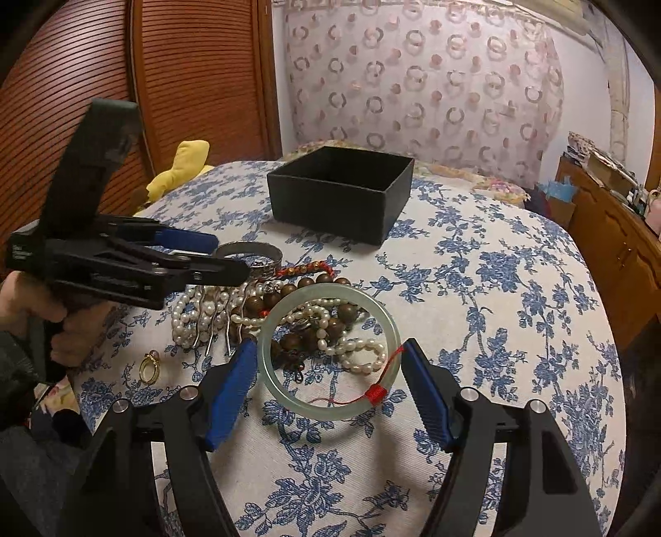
[request] What's the distance from my viewpoint to the black box near [343, 192]?
[reply] roughly 8.5 inches
[request] how far between the black box near [343, 192] and the floral tablecloth near [496, 289]
[reply] roughly 6.4 inches
[request] How far off is pixel [296, 129] from pixel [344, 154]?
[reply] roughly 86.2 inches
[request] What distance separates the floral tablecloth near [496, 289] from the camera?
[reply] roughly 7.5 inches
[request] Say the depth of pixel [296, 129].
[reply] roughly 82.3 inches
